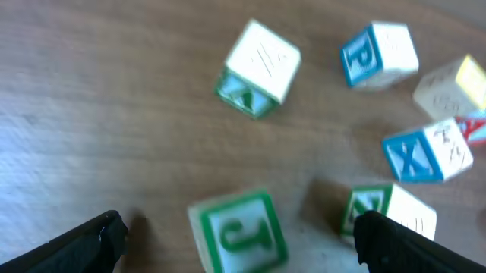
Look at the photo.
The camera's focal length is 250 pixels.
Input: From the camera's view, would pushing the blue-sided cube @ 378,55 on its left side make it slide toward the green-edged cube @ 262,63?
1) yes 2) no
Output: 2) no
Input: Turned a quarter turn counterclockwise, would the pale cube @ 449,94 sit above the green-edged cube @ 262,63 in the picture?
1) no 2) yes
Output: 2) yes
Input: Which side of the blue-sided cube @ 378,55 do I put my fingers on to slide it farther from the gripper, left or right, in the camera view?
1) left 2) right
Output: 1) left
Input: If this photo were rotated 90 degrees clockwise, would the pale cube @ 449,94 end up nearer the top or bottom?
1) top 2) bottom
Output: 2) bottom
